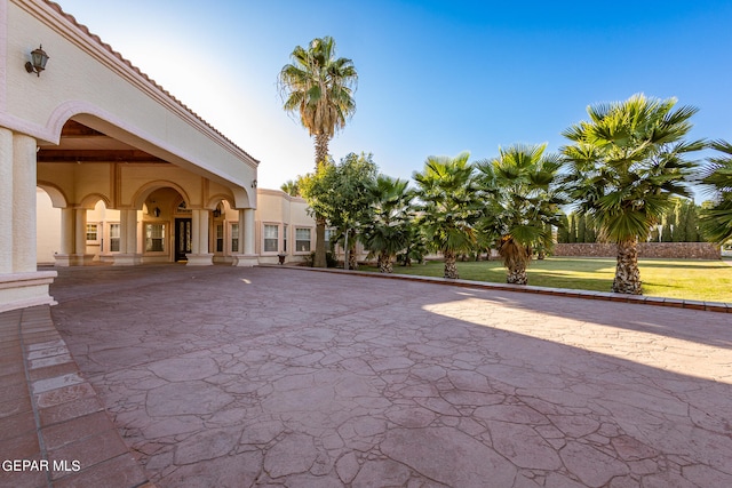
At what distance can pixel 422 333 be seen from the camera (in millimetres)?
4598

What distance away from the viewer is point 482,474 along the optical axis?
1714 millimetres

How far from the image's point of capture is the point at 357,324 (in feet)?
16.8

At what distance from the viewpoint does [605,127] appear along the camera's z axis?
313 inches

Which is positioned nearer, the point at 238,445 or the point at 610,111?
the point at 238,445

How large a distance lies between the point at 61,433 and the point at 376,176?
46.4ft

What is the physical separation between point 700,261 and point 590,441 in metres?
33.6

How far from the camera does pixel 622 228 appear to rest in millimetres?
7898

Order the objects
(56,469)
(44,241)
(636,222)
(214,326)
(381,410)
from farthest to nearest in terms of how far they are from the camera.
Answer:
(44,241), (636,222), (214,326), (381,410), (56,469)

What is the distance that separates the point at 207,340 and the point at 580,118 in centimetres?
1077

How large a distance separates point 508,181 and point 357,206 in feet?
23.2

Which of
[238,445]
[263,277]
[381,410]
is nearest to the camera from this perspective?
[238,445]

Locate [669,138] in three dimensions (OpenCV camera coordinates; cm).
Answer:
(747, -259, 747)

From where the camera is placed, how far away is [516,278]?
32.8 ft

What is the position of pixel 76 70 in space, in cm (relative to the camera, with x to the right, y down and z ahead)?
(-572, -343, 599)

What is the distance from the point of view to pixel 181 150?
31.5ft

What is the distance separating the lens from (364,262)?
2233cm

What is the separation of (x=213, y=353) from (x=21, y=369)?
154 cm

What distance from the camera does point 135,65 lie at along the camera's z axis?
25.1ft

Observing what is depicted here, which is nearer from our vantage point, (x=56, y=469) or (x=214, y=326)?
(x=56, y=469)

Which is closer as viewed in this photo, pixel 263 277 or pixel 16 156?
pixel 16 156

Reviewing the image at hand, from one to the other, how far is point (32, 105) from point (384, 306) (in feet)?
23.9

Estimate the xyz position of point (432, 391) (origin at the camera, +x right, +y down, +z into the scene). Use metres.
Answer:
(0.60, 1.32, 2.72)
